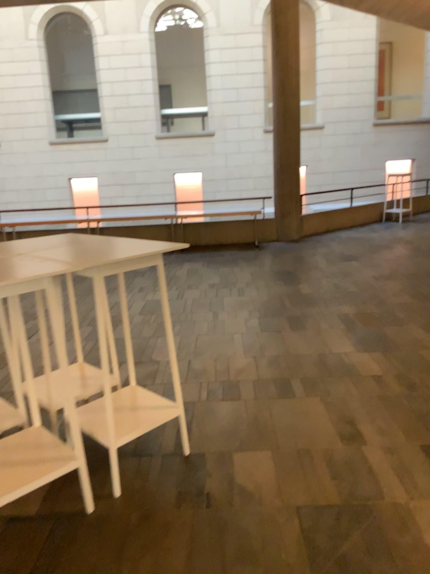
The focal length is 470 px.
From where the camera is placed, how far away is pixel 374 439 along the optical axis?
2.71 m

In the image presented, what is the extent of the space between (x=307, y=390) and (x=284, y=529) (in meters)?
1.37

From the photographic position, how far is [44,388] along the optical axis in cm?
288

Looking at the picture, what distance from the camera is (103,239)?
2.57 m

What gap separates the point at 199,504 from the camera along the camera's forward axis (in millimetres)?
2258

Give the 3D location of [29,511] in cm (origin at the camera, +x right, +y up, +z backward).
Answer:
(-88, -110, -227)

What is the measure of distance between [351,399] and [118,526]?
1748 mm

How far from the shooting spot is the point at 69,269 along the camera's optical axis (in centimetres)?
217

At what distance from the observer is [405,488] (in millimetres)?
2291

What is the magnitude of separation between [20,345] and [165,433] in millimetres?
982

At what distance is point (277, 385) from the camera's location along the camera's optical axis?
3.47 m

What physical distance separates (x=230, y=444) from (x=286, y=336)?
187 cm

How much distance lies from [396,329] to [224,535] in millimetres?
3003

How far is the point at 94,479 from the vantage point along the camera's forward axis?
2.47 metres

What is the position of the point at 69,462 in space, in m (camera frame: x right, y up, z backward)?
(-0.65, -0.82, -2.15)

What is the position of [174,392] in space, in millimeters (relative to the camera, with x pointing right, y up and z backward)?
(-210, -595, -2531)

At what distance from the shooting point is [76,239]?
2500 millimetres

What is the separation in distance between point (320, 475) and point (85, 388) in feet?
4.82
